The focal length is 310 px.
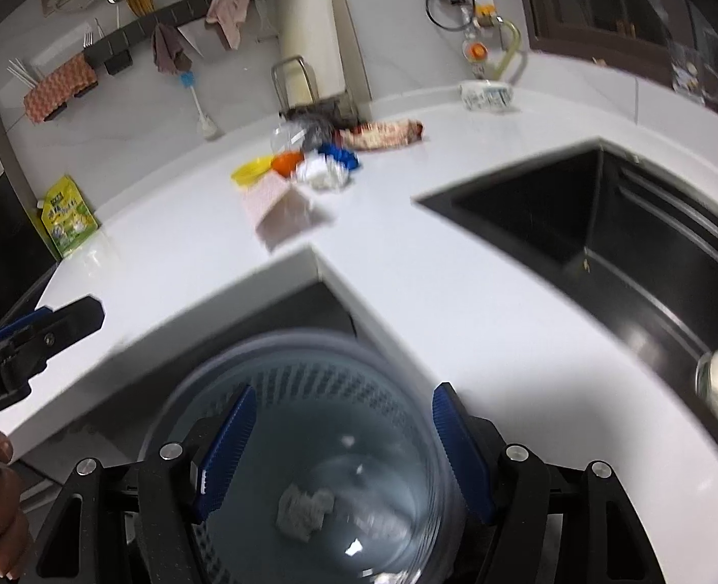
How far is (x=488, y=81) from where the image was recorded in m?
0.50

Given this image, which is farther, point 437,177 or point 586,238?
point 586,238

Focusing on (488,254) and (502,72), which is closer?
(488,254)

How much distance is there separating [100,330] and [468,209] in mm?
369

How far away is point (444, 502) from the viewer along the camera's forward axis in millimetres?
147

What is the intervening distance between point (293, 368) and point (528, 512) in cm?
25.5

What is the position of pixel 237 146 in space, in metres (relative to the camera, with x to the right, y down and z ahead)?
(-0.291, -0.362, 0.668)

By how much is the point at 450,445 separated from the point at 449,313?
0.281 feet

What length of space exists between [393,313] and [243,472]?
0.30m

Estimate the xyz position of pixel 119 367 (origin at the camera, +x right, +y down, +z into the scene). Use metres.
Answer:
(-0.206, 0.060, 0.205)

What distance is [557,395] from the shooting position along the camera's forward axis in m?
0.12

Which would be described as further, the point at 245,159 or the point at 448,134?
the point at 245,159

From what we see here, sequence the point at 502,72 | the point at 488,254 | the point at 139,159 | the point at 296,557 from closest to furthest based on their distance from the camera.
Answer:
the point at 488,254 < the point at 296,557 < the point at 502,72 < the point at 139,159

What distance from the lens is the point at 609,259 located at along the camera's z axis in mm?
408

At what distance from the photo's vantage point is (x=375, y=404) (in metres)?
0.28

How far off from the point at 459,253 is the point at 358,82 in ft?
1.64

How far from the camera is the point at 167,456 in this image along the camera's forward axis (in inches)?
2.46

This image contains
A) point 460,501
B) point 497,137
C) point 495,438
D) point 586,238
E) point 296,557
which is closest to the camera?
point 495,438

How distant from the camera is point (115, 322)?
0.23 meters

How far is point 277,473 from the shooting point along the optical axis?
36.7 cm

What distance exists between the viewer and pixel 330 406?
12.49 inches

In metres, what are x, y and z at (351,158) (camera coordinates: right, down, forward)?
(-0.007, -0.156, 0.343)

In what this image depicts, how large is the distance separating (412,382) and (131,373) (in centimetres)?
23.5
